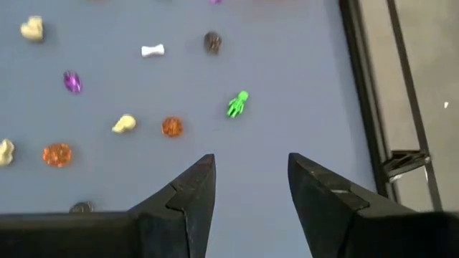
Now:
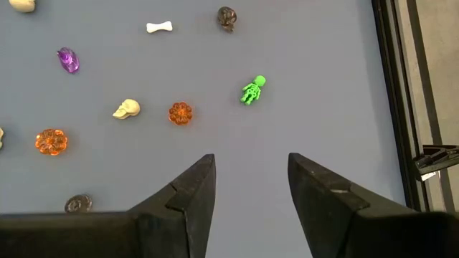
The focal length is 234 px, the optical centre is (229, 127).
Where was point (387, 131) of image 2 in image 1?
[360, 138]
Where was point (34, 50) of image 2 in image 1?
[42, 73]
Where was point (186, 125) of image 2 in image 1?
[177, 137]
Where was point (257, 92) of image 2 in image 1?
[241, 107]
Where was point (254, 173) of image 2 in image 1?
[239, 179]
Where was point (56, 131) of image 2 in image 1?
[61, 144]
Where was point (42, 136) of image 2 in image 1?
[49, 149]
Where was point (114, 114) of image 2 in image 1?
[113, 128]
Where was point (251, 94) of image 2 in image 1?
[235, 108]
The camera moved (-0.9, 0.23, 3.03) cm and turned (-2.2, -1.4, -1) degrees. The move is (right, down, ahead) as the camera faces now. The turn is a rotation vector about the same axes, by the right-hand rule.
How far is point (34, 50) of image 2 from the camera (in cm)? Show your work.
Match in image 1: (42, 73)
Lens distortion: small
Without the rotation = (42, 73) rotated by (2.2, 1.4, 1) degrees = (50, 61)
Disparity in x = 50 - 34 = 16 px
Pixels from centre = 50 - 229 = -179 px
Depth = (focal length × move right - pixels from centre × move ahead) / disparity = (234 × (-0.9) - (-179) × 3.03) / 16 = (-210.6 - (-542.37)) / 16 = 331.77 / 16 = 20.7 cm
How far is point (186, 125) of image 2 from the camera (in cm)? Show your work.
Match in image 1: (177, 137)
Lens distortion: small
Without the rotation = (177, 137) rotated by (2.2, 1.4, 1) degrees = (183, 127)
Disparity in x = 183 - 186 = -3 px, too small to triangulate
Estimated depth ≈ 23.8 cm
